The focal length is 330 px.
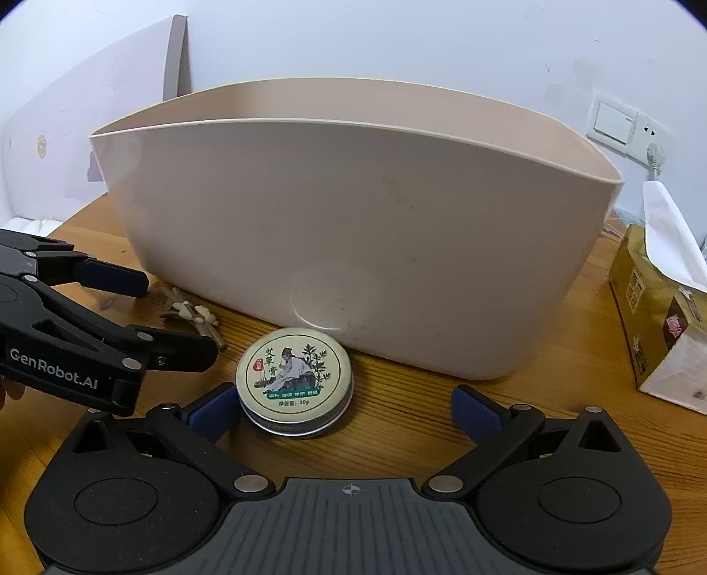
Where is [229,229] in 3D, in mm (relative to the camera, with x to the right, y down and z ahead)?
(-54, -36, 132)

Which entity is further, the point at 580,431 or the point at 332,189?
the point at 332,189

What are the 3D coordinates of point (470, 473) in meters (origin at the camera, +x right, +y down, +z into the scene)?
(0.024, 0.034, 0.061)

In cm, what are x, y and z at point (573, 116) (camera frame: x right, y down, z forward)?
(36.4, -32.7, 38.2)

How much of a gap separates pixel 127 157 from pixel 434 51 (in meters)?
0.504

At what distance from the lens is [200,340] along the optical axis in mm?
145

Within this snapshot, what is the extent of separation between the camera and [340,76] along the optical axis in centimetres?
46.9

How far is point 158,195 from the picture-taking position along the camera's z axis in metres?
0.134

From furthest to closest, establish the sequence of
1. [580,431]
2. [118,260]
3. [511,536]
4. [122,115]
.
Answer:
1. [122,115]
2. [118,260]
3. [580,431]
4. [511,536]

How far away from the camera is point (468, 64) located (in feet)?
1.291

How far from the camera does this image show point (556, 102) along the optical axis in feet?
1.247

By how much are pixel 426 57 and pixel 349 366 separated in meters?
0.526

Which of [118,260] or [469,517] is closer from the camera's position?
[469,517]

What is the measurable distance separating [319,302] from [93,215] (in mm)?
386

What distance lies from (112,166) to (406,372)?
200 mm

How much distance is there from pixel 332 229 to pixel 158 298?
0.161 metres

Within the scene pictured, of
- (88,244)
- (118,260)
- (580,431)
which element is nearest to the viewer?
(580,431)

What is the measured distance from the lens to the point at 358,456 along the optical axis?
0.137m

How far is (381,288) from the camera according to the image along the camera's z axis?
126 mm

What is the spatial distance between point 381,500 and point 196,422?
0.066 m

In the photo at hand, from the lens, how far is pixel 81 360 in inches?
3.01

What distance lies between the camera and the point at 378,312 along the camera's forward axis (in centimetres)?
13.6

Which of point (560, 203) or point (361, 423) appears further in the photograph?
point (361, 423)
